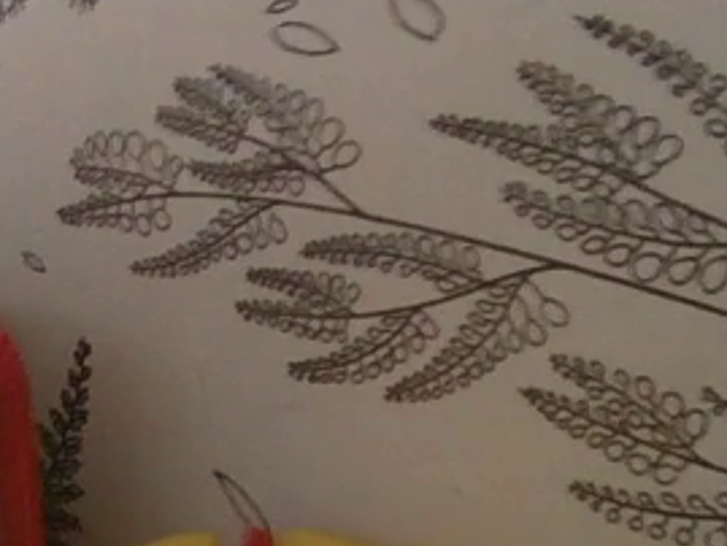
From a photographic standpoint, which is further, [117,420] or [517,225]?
[117,420]

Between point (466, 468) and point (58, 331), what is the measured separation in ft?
0.146

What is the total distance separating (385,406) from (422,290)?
0.43 inches

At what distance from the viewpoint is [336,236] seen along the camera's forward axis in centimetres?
9.0

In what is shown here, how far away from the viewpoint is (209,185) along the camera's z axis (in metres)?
0.095

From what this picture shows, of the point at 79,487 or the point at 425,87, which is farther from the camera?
the point at 79,487

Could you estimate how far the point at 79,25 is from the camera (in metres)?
0.098

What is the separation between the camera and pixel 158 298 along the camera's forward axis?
3.93 inches

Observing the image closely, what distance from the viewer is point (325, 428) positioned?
0.094 m

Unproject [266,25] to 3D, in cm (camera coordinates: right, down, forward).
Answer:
(-0.8, -2.1, 8.9)

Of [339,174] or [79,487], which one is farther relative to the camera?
[79,487]

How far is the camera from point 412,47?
0.083 m

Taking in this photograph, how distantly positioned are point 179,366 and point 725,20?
0.056 meters

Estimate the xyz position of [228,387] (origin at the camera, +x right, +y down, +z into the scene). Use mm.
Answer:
(-13, 11, 98)

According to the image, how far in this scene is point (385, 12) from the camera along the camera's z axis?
0.274 feet

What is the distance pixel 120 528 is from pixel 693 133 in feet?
0.222

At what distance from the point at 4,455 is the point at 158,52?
3.9 cm

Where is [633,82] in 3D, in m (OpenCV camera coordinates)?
(0.019, -0.014, 0.076)

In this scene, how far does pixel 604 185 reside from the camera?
0.079m

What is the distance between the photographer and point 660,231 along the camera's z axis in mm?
78
